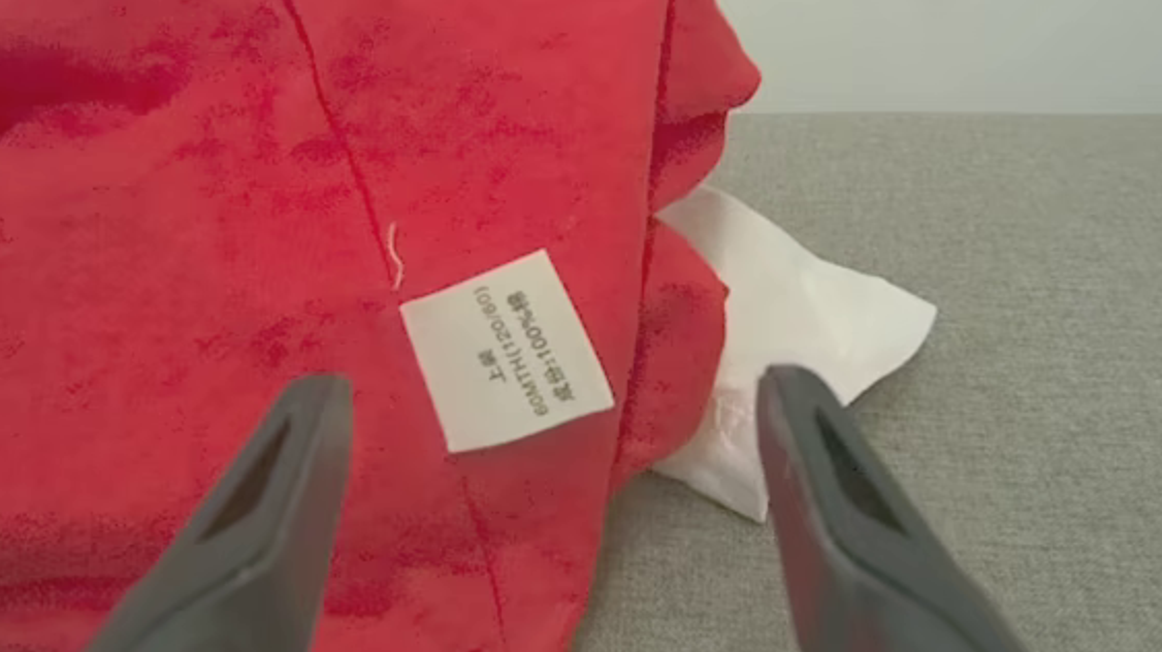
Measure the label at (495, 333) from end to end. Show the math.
Physical size ~ 2.6 cm
Edges: (474, 277), (534, 433)
Size in the image = sqrt((534 - 474)**2 + (433 - 277)**2) = 167 px
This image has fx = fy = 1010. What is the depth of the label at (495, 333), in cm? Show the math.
Distance = focal length * physical size / size in the image = 1010 * 2.6 / 167 = 15.7 cm
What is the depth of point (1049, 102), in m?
0.548
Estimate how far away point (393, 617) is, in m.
0.178
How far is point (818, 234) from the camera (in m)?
0.312
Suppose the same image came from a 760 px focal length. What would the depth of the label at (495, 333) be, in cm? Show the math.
Distance = focal length * physical size / size in the image = 760 * 2.6 / 167 = 11.8 cm
